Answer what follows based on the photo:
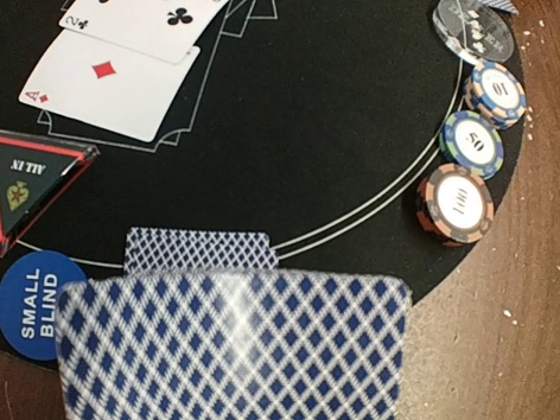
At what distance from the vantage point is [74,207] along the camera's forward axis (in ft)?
0.546

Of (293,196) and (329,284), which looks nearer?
(329,284)

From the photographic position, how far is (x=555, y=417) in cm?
16.9

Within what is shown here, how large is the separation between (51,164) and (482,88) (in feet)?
0.762

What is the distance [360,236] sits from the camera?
181 mm

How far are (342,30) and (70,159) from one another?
165mm

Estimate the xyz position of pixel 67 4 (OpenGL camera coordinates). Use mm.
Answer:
(-130, 130, -202)

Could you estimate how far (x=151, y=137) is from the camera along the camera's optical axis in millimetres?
181

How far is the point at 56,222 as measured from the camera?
0.163 metres

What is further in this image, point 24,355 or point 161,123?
point 161,123

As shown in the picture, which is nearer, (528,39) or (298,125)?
(298,125)

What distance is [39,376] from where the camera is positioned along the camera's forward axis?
14.4 centimetres

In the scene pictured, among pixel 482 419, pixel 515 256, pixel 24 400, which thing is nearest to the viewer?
pixel 24 400

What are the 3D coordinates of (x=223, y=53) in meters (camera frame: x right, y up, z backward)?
(-0.030, 0.083, -0.201)

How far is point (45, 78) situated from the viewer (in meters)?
0.183

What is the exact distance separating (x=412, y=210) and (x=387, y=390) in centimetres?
13.7

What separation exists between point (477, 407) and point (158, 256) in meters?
0.170

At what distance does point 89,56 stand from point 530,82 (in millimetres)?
285

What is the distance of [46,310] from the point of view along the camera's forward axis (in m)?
0.147

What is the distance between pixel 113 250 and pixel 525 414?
0.225 meters

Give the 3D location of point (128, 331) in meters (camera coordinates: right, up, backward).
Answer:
(-0.021, -0.017, -0.051)

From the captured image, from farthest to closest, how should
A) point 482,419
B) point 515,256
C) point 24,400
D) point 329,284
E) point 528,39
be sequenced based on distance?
1. point 528,39
2. point 515,256
3. point 482,419
4. point 24,400
5. point 329,284

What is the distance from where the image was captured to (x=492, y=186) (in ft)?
0.658
